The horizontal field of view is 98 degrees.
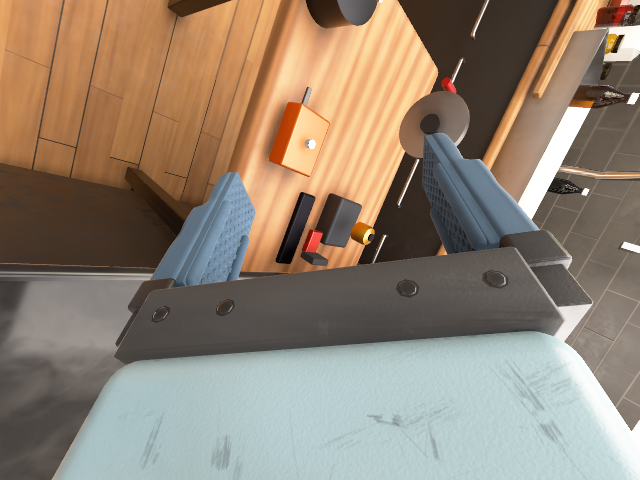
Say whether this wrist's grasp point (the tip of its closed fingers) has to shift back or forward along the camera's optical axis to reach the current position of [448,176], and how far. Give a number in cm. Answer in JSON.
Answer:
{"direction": "back", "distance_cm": 4.5}

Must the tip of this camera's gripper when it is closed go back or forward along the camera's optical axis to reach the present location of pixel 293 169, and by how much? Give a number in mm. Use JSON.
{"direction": "forward", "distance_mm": 360}

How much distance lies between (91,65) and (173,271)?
1155mm

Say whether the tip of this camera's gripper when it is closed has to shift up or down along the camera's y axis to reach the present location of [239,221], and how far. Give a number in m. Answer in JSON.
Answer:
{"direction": "down", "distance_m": 0.024}

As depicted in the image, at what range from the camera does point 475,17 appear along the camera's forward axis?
1.14m

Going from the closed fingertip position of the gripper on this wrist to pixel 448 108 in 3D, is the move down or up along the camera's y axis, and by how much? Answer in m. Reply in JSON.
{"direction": "up", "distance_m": 0.211}

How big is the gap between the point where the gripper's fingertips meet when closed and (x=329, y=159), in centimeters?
50.1

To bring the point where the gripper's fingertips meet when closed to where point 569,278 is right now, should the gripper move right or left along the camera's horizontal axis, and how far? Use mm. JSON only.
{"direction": "right", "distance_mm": 53}

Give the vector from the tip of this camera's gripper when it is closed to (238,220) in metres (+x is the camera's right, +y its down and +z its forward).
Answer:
(-0.047, 0.023, -0.008)

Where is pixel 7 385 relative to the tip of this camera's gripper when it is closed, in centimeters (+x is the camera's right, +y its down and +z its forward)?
(-29.5, 16.8, 10.8)

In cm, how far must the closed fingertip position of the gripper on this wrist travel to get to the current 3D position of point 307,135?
38.4

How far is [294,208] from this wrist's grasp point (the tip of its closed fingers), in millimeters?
465

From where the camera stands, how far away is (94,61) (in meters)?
0.87

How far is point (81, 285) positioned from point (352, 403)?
32.2 centimetres

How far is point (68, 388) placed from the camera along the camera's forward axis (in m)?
0.30

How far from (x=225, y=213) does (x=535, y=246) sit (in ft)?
0.36

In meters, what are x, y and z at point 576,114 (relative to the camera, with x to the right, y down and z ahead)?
(1.138, -0.557, 1.238)

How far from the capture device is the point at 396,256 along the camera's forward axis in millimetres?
1245

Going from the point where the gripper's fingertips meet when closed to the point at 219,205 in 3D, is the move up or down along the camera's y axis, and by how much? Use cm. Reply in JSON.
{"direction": "down", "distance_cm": 1.8}

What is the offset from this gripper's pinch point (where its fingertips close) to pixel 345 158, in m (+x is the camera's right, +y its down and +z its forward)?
(0.055, -0.160, 0.512)
